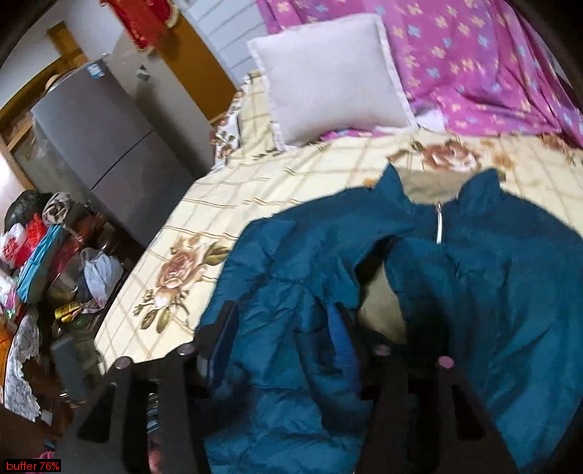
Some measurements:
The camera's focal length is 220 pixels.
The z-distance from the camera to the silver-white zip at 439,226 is 21 cm.
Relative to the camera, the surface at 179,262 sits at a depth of 49 cm.
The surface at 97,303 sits 89 cm from the camera.
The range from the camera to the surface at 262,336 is 22 cm.
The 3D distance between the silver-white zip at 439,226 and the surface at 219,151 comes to 85 cm.
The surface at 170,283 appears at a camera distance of 46 cm.
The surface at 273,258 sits 29 cm from the camera.
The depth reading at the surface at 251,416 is 18 cm.
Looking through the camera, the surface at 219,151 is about 84 cm away.
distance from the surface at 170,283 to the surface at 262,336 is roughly 33 cm
